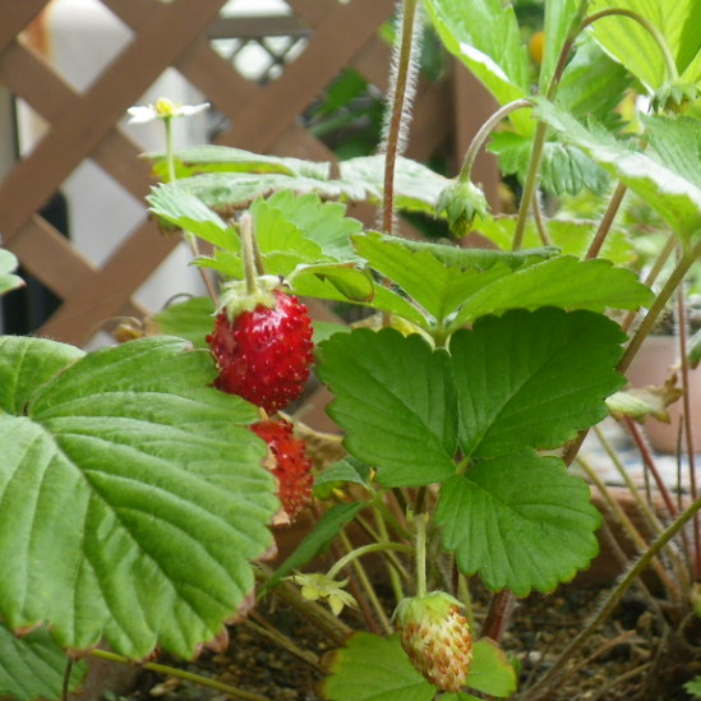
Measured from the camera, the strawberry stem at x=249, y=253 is 24 centimetres away.
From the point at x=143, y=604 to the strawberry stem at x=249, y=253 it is 6 centimetres.
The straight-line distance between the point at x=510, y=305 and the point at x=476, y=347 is 1 centimetre.
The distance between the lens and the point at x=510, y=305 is 26 centimetres.
